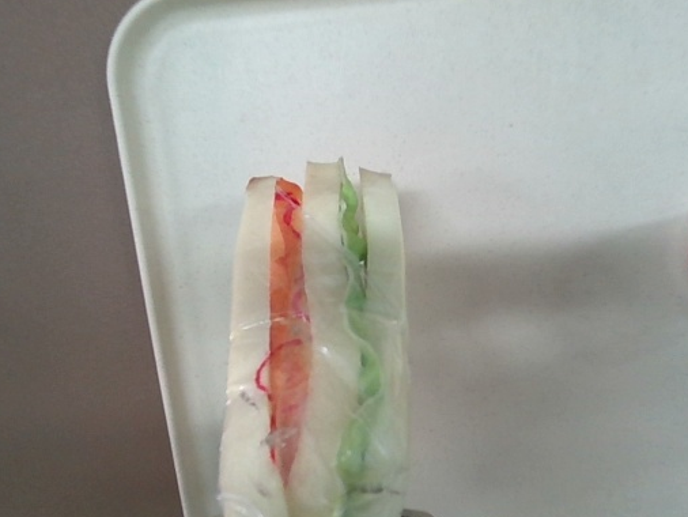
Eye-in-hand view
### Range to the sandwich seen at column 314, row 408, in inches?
Measured from the camera, the sandwich seen at column 314, row 408 is 3.7 inches away.

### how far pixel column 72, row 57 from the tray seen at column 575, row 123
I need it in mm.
The tray seen at column 575, row 123 lies at a distance from pixel column 72, row 57 of about 205 millimeters.

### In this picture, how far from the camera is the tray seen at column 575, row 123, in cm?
The depth of the tray seen at column 575, row 123 is 21.3 centimeters.

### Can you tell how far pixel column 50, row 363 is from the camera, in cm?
From the viewpoint of this photo, pixel column 50, row 363 is 24.2 centimeters away.

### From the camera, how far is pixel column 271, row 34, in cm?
Relative to the camera, pixel column 271, row 34 sits at a depth of 21.4 centimeters.

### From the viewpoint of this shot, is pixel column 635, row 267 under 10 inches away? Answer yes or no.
yes

